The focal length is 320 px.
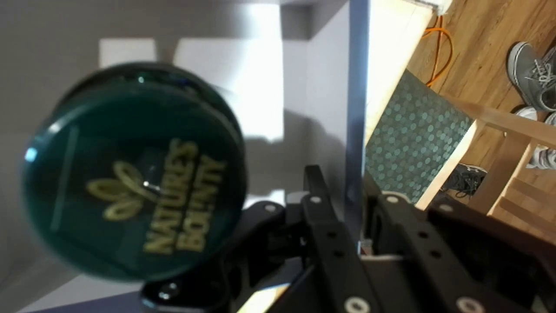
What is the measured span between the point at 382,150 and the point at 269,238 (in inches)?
23.75

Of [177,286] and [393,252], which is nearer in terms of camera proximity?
[177,286]

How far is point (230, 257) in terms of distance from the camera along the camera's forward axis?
9.5 centimetres

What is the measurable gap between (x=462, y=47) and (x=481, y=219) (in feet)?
4.19

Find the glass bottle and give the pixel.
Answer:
(134, 173)

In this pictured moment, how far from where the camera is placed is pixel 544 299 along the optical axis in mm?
89

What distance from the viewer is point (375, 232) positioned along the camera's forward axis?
0.14 meters

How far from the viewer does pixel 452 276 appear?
0.08m

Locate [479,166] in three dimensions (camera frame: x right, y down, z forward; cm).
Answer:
(88.3, 4.0, 140.9)

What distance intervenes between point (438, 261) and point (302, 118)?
153 millimetres

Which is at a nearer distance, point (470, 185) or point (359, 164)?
point (359, 164)

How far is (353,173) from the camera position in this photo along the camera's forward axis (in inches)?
5.91

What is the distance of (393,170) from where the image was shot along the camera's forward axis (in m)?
0.70

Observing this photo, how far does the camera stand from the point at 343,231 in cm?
10.0

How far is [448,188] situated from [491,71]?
48.9 centimetres

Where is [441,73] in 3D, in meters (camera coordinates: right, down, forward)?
(0.596, -0.311, 1.180)

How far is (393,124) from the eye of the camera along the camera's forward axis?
25.95 inches

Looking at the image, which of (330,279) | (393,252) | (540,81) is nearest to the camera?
(330,279)
